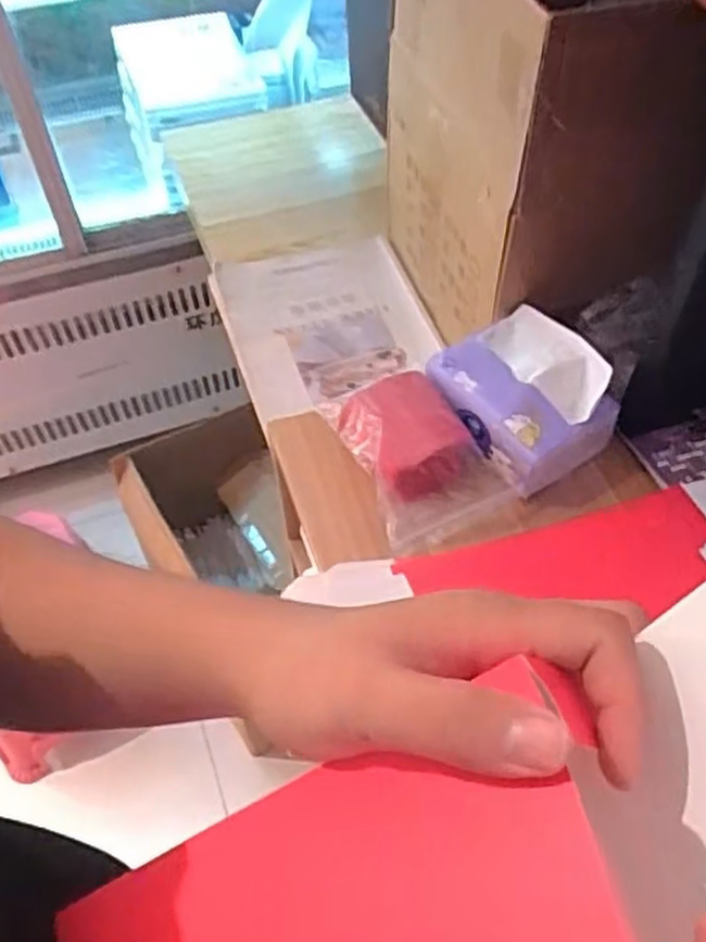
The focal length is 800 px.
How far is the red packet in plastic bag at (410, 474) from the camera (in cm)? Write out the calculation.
Edge pixels: (374, 381), (457, 533)
True size ≈ 14.6 cm
Apparent size = √((457 − 374)² + (533 − 381)²) = 173 px
Depth = focal length × true size / apparent size = 800 × 14.6 / 173 = 67.5 cm
